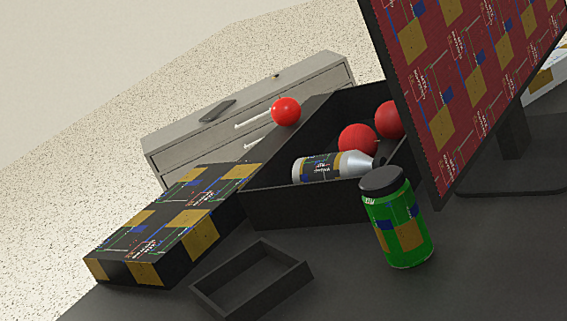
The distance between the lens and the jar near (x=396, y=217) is 79.9 cm.
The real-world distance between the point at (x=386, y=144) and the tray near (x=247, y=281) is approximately 38.8 cm.
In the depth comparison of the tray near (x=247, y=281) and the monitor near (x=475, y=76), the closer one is the monitor.
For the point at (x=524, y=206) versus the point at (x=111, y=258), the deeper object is the point at (x=111, y=258).
